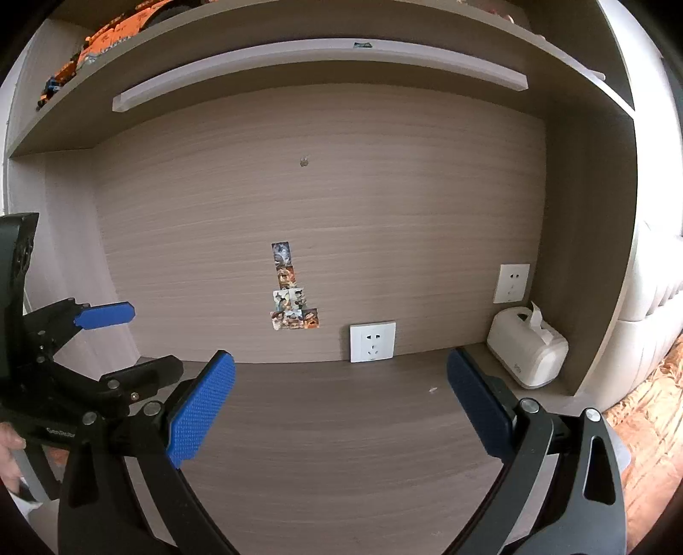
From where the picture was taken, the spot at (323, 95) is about 13 inches away.
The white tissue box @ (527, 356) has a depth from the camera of 14 inches.
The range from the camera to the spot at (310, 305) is 18 inches.
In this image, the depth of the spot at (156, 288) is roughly 17 inches.
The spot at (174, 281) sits 17 inches from the camera.
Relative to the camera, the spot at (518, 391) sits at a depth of 14 inches.
